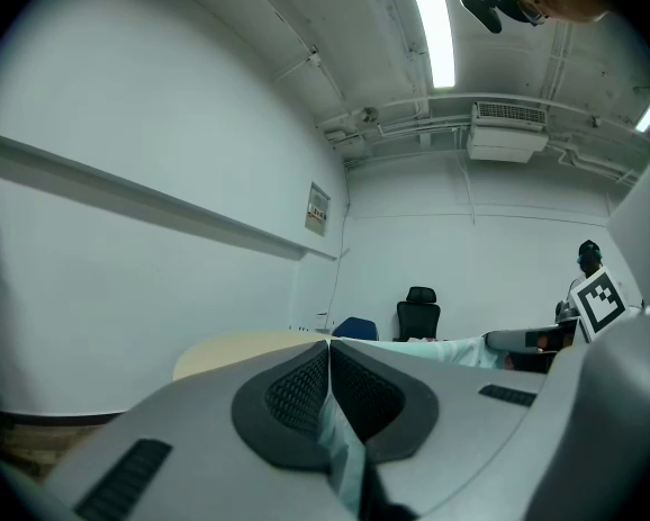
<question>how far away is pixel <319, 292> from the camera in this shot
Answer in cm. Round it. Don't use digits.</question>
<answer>two hundred six centimetres</answer>
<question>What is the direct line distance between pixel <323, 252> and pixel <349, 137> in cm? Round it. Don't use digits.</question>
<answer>one hundred fifty-one centimetres</answer>
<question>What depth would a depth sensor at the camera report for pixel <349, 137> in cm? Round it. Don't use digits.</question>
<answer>one hundred eighty-six centimetres</answer>
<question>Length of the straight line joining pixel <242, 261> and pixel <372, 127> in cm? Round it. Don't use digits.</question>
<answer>two hundred five centimetres</answer>
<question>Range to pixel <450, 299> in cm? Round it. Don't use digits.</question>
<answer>one hundred sixty-two centimetres</answer>
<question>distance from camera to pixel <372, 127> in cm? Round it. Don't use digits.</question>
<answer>one hundred sixty-eight centimetres</answer>
